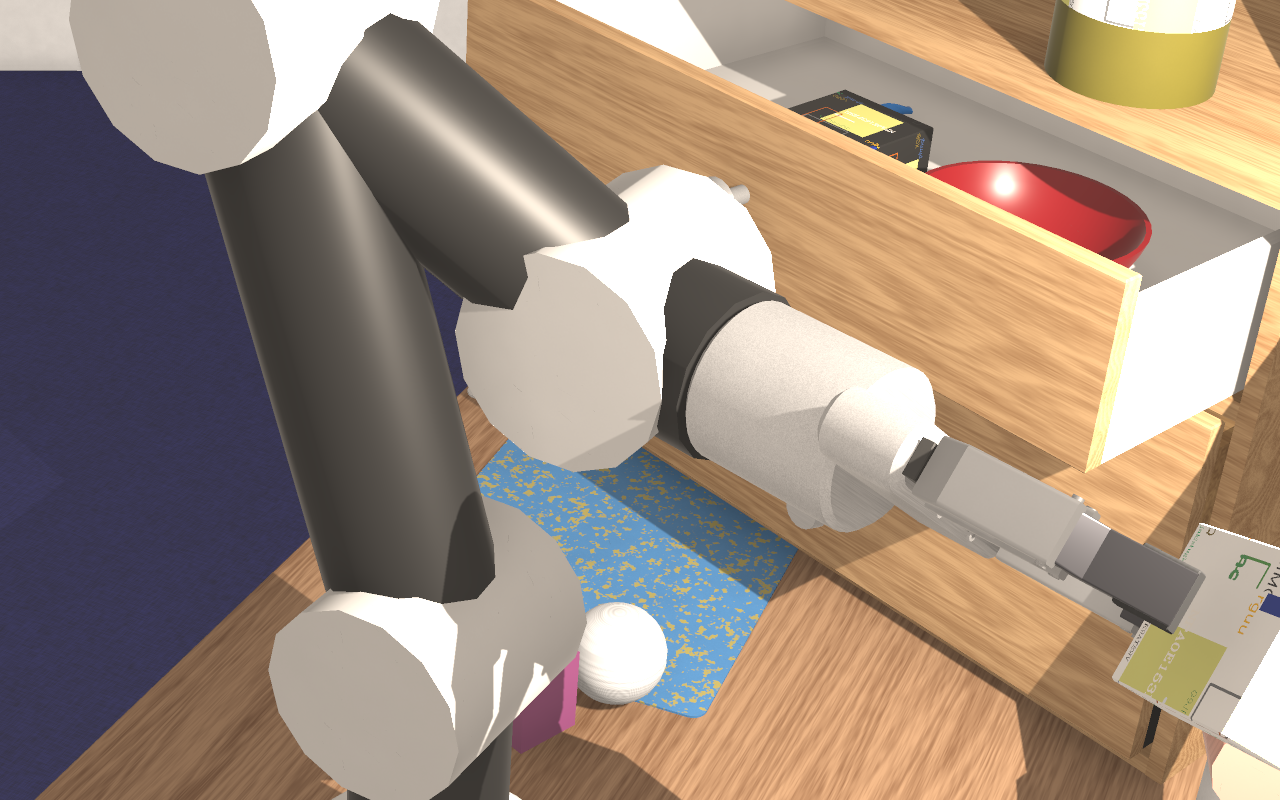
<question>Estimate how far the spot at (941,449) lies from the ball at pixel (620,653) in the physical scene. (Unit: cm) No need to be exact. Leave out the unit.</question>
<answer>42</answer>
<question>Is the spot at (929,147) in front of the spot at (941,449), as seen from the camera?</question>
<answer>No</answer>
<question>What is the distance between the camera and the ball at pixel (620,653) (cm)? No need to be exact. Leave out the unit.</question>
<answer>112</answer>
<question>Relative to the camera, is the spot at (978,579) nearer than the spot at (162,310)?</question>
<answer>Yes</answer>
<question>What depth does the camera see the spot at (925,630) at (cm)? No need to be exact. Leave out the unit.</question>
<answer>123</answer>
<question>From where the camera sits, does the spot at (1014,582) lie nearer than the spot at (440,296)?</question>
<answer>Yes</answer>
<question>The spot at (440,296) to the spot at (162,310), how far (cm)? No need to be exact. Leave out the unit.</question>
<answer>38</answer>
